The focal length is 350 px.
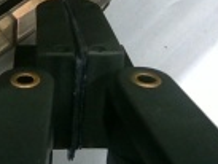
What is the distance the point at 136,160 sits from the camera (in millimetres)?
74

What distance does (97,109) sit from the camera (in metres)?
0.08

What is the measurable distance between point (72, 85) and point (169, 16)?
0.217 feet

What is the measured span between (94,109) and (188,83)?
0.174 ft

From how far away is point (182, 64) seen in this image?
0.13 metres

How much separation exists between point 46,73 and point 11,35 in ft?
0.11

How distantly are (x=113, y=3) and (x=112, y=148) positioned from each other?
6.3 cm

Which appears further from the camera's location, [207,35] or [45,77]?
[207,35]

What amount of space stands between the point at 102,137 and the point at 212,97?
5.6 centimetres

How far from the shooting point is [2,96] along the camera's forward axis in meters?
0.07

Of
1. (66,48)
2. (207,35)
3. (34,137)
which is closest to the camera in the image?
(34,137)

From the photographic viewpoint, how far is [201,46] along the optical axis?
13.2 cm

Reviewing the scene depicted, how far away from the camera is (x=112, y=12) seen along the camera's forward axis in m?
0.13

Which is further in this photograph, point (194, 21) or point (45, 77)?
point (194, 21)

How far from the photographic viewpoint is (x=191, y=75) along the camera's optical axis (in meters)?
0.13

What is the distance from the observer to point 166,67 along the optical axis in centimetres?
12.6

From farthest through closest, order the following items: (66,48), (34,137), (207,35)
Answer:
(207,35)
(66,48)
(34,137)

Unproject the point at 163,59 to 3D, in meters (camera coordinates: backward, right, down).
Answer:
(-0.127, 0.018, -0.008)

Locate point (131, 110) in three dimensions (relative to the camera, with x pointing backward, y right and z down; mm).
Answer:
(-70, 4, 5)

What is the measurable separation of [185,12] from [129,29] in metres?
0.02

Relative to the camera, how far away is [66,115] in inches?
3.22

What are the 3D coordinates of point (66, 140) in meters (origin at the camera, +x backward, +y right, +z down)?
(-0.084, -0.010, 0.014)
